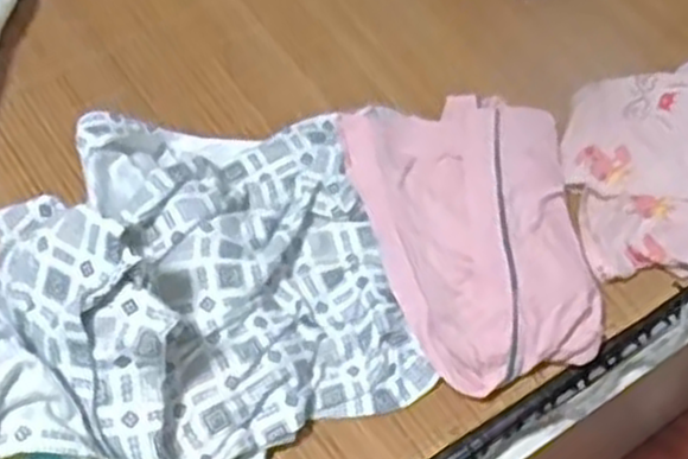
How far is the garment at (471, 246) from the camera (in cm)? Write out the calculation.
Endpoints: (447, 97), (522, 376)
True size ≈ 25.1 cm
Size in the image = sqrt((522 - 447)^2 + (376 - 97)^2) = 289 px
Focal length ≈ 950 px
Distance from the camera = focal length * true size / size in the image = 950 * 25.1 / 289 = 82.5 cm
